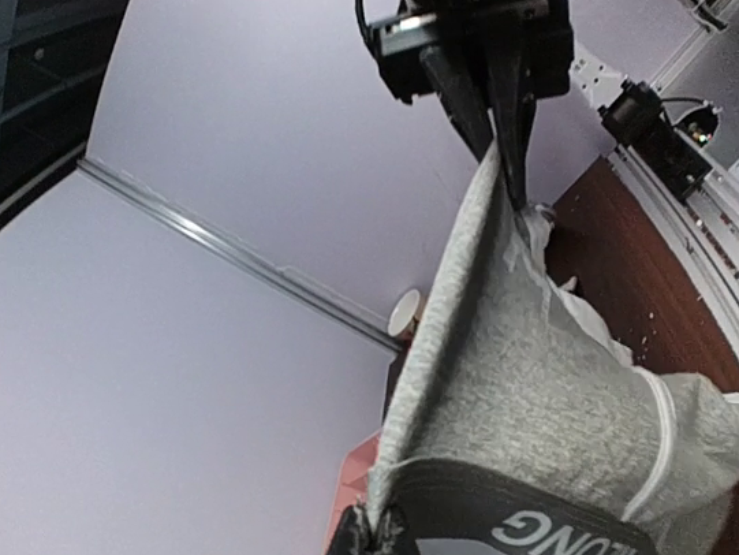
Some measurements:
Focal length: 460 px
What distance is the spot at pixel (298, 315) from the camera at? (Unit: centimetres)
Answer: The camera is 108.9 centimetres from the spot at pixel (298, 315).
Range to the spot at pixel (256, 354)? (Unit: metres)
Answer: Depth: 0.947 metres.
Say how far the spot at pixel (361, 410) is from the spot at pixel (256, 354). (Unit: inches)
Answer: Just about 10.4 inches.
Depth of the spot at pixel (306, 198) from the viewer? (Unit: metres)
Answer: The camera is 0.977 metres from the spot at pixel (306, 198).
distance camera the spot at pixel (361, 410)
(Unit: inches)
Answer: 39.2 inches.
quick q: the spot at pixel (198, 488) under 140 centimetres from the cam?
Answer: Yes
